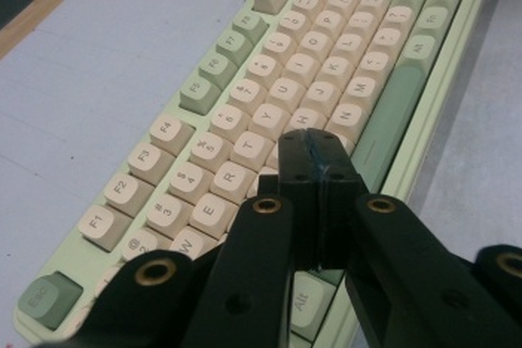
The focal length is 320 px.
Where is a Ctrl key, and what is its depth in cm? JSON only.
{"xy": [51, 295], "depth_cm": 13.8}
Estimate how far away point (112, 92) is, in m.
0.252
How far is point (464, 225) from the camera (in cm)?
15.2
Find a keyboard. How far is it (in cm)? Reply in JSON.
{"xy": [338, 66], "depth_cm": 17.5}
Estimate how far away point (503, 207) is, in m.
0.152
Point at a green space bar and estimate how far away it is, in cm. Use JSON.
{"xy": [384, 133], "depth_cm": 15.2}
